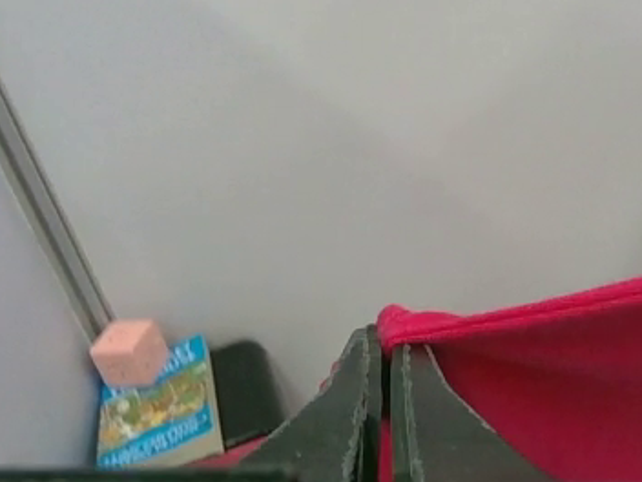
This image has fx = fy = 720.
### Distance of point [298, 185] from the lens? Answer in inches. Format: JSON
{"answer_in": 34.1}

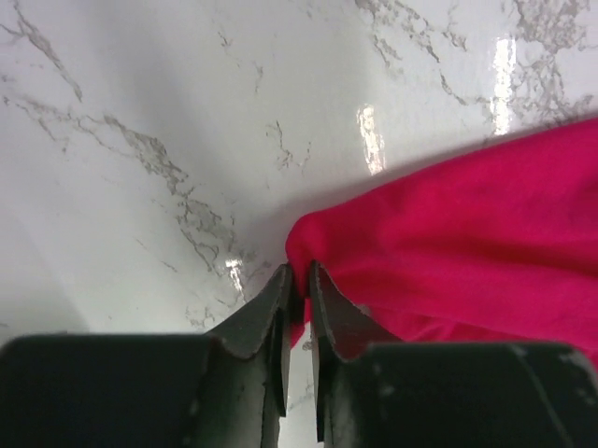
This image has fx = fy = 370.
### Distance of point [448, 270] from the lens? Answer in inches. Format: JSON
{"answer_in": 6.4}

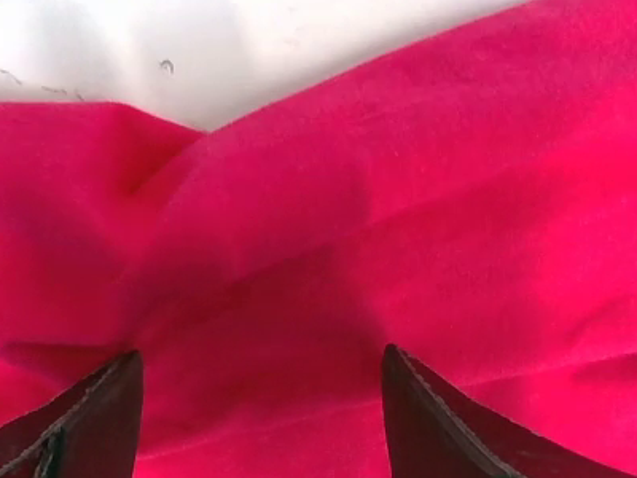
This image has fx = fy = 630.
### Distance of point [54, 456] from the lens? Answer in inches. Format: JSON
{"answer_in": 3.3}

